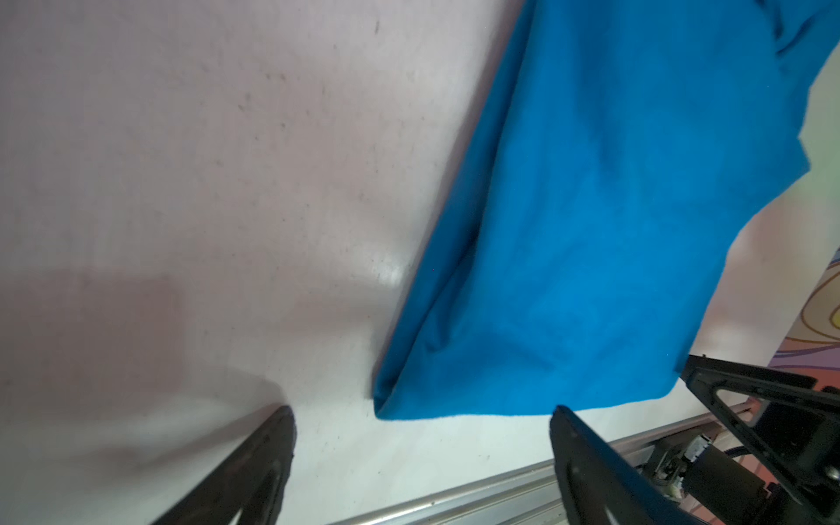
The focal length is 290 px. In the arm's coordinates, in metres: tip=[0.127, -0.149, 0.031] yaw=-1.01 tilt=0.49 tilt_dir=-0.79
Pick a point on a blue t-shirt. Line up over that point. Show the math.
Blue t-shirt: at (591, 204)
Going straight down, the gripper lands at: (394, 383)
Gap right in the picture ≈ 0.082 m
Gap up in the picture ≈ 0.059 m
Picture right, in the arm's axes = (cos(yaw), sin(yaw)) = (cos(-1.01), sin(-1.01)) = (0.532, -0.847)
Picture up, in the arm's axes = (-sin(yaw), cos(yaw)) = (0.847, 0.532)
Move = gap right · picture right + gap up · picture up = 0.082 · (0.532, -0.847) + 0.059 · (0.847, 0.532) = (0.094, -0.038) m
Goal = tip + move = (0.127, -0.149) + (0.094, -0.038) = (0.221, -0.187) m
Length of the move = √(0.094² + (-0.038)²) = 0.101 m
Lined up to begin with (within 0.02 m)? 0.101 ≥ 0.02, so no
